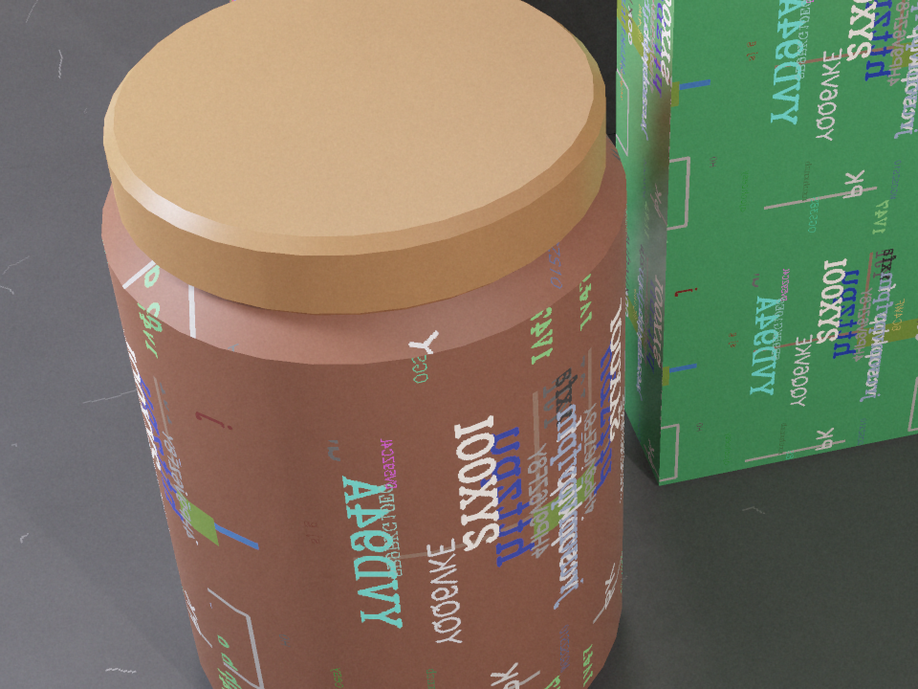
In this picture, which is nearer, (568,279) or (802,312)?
(568,279)

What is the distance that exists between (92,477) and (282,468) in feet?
0.447

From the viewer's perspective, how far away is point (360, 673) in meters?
0.313

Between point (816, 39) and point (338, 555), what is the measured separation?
0.130 metres

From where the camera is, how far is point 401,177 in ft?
0.875

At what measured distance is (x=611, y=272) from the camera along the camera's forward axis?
288 millimetres

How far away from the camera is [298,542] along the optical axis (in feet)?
0.961

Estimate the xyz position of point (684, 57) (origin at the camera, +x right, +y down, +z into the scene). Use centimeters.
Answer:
(4.1, -5.3, 32.2)

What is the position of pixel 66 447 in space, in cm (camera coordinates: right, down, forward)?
(-9.3, 2.4, 41.4)

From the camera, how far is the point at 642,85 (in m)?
0.345

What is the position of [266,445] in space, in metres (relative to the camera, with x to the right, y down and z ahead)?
(-0.031, 0.016, 0.280)

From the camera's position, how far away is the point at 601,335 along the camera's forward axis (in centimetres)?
29.2

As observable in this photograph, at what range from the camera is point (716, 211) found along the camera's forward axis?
346 millimetres

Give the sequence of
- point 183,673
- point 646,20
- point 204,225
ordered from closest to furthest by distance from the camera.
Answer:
1. point 204,225
2. point 646,20
3. point 183,673

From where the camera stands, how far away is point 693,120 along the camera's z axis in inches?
13.03

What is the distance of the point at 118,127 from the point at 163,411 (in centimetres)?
4.8

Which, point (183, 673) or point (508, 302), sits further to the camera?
point (183, 673)

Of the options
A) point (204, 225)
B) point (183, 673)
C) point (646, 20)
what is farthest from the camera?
point (183, 673)

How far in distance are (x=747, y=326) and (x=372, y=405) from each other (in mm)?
123

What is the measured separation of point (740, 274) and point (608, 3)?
0.140 m

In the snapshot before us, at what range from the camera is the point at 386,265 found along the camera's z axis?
258mm

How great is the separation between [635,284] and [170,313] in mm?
135

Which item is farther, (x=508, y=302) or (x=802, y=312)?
(x=802, y=312)
